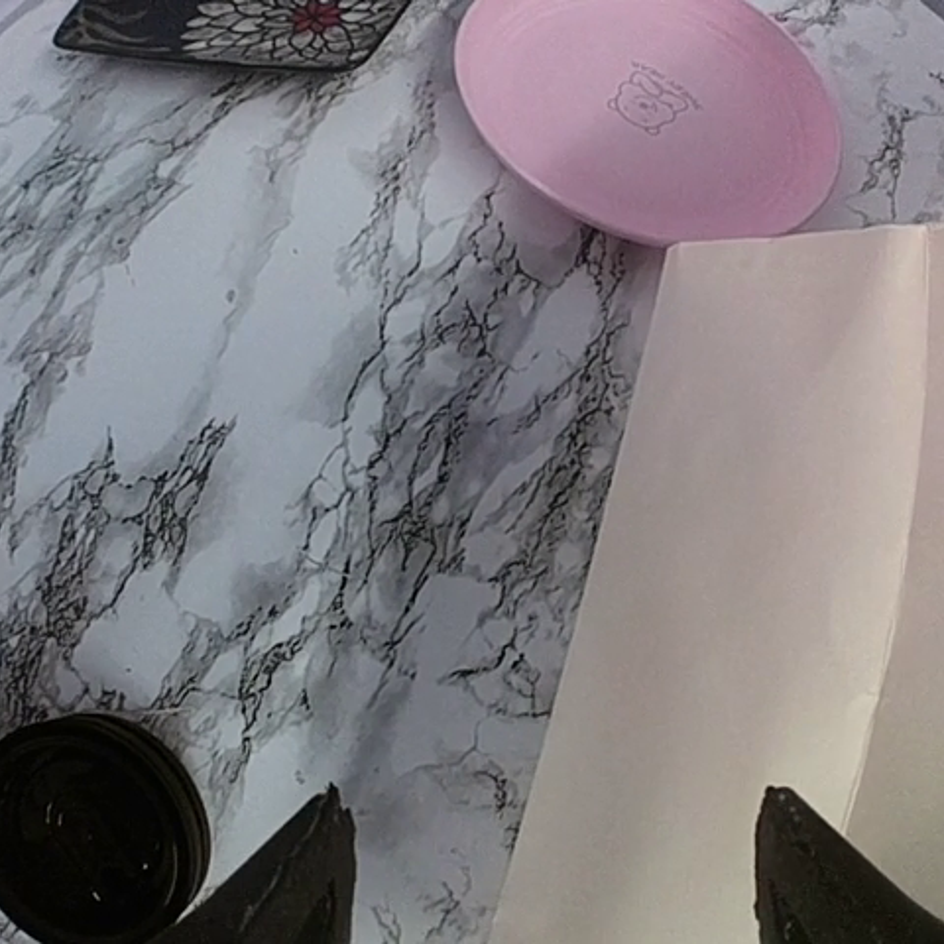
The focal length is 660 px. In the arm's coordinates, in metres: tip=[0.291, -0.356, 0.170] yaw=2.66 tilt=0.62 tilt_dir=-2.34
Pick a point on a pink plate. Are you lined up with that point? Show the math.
Pink plate: at (644, 109)
Spot straight below the gripper: (475, 688)
Offset right in the image ~ 0.082 m
Offset up in the image ~ 0.271 m
Image right, in the arm's axes = (cos(yaw), sin(yaw)) = (cos(2.66), sin(2.66)) = (-0.886, 0.463)
Image up, in the arm's axes = (-sin(yaw), cos(yaw)) = (-0.463, -0.886)
Move = offset right * image right + offset up * image up = 0.082 * (-0.886, 0.463) + 0.271 * (-0.463, -0.886) = (-0.198, -0.202) m
New position = tip + move = (0.291, -0.356) + (-0.198, -0.202) = (0.093, -0.558) m
Distance to move = sqrt((-0.198)**2 + (-0.202)**2) = 0.283 m
Lined up (within 0.02 m)? 0.283 >= 0.02, so no
